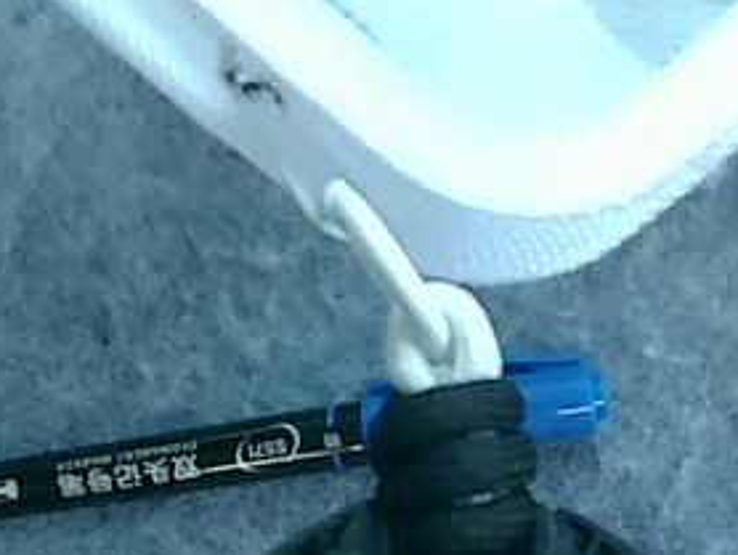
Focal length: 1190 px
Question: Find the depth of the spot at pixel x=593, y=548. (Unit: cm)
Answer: 11.8 centimetres

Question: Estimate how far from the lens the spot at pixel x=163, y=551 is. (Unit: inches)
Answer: 8.0 inches

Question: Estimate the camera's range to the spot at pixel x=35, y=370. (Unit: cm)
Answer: 21.4 centimetres

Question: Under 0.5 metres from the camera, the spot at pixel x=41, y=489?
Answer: yes

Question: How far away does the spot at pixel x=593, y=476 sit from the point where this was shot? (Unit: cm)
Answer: 19.5 centimetres

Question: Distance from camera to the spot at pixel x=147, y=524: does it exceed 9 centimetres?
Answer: yes

